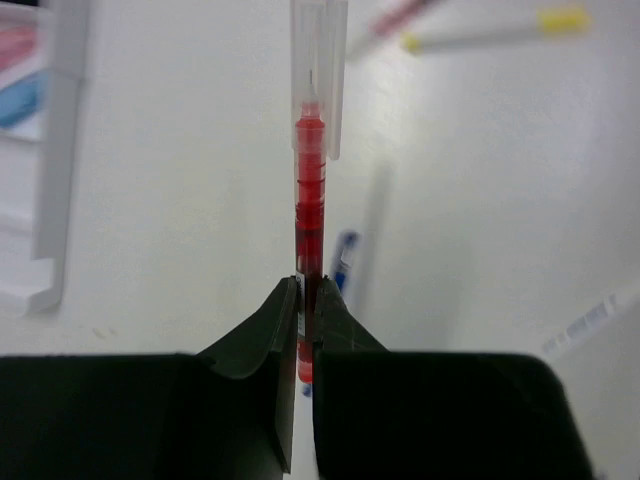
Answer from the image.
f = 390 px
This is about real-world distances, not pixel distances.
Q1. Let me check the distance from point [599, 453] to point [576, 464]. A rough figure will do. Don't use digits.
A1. thirty-six centimetres

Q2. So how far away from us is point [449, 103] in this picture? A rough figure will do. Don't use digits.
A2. twenty-nine centimetres

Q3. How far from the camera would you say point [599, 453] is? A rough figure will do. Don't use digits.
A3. thirty centimetres

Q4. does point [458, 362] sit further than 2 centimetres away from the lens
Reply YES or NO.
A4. YES

